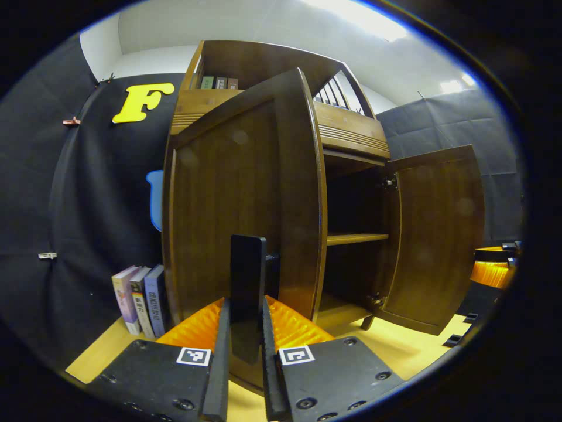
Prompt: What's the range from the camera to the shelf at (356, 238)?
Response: about 42.0 cm

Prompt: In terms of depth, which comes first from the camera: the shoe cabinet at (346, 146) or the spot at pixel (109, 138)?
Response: the shoe cabinet at (346, 146)

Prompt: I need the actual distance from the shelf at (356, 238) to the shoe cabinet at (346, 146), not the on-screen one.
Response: about 24.6 cm

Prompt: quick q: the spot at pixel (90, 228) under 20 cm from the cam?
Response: no

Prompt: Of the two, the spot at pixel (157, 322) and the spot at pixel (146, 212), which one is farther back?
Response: the spot at pixel (146, 212)

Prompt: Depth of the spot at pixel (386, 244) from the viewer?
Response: about 47.3 cm

